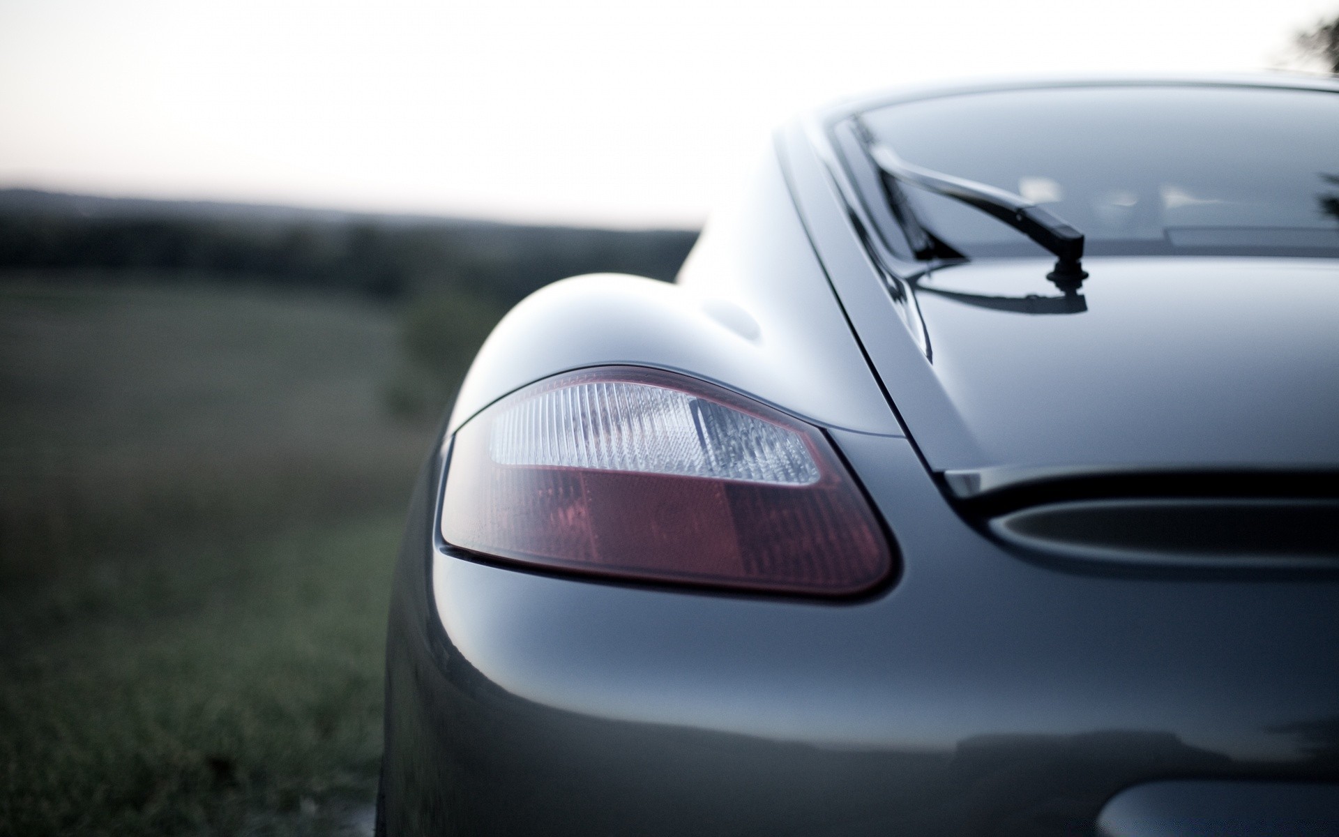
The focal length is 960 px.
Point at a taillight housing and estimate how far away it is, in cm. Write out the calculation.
Location: (662, 487)
Opposite edges: (452, 455), (879, 524)
Size in the image = √((879 - 452)² + (524 - 455)²) = 433 px
Actual size ≈ 36.3 cm
Depth = focal length × actual size / size in the image = 960 × 36.3 / 433 = 80.5 cm
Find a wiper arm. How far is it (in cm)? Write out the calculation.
Location: (998, 209)
Opposite edges: (870, 145), (1086, 273)
Size in the image = √((1086 - 870)² + (273 - 145)²) = 251 px
Actual size ≈ 29.5 cm
Depth = focal length × actual size / size in the image = 960 × 29.5 / 251 = 112.8 cm
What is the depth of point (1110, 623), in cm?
69.7
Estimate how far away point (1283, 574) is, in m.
0.709
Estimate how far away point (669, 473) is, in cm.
80.8
